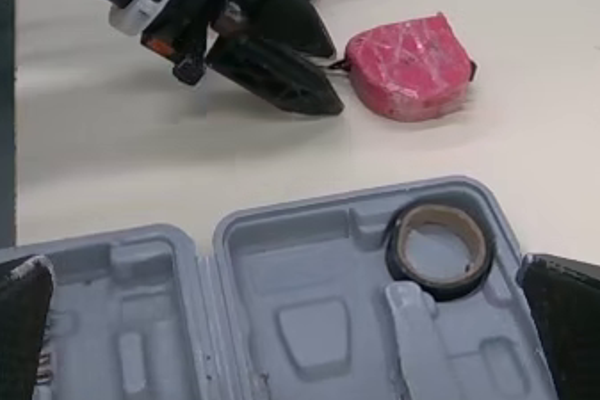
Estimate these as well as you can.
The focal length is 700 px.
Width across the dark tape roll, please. About 4.3 centimetres.
